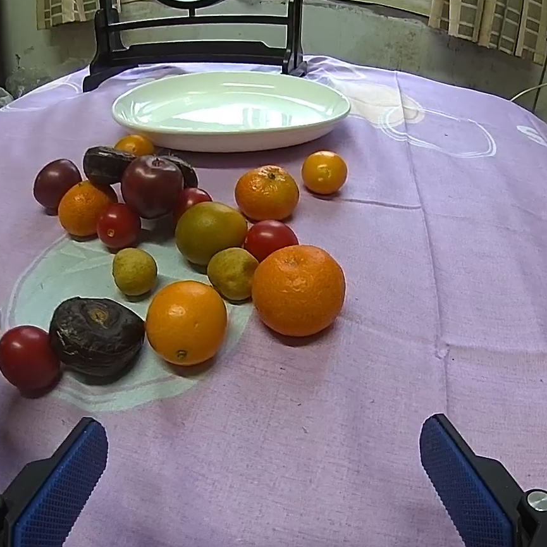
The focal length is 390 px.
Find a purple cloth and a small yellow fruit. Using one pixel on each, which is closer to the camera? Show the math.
Purple cloth: pixel (262, 542), depth ≈ 12.4 cm
Small yellow fruit: pixel (135, 271), depth ≈ 19.8 cm
Compare the depths: 12.4 < 19.8
Answer: purple cloth
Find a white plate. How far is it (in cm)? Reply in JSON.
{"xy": [223, 111], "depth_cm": 41.1}
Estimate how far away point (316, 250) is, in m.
0.185
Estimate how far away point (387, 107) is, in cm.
43.9
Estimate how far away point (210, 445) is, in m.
0.152
